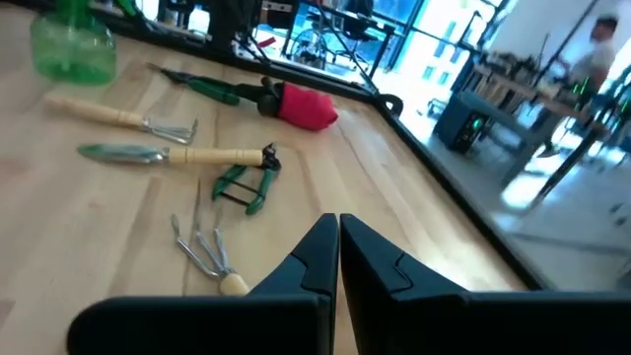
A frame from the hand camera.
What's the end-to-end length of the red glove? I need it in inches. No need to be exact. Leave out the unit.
3
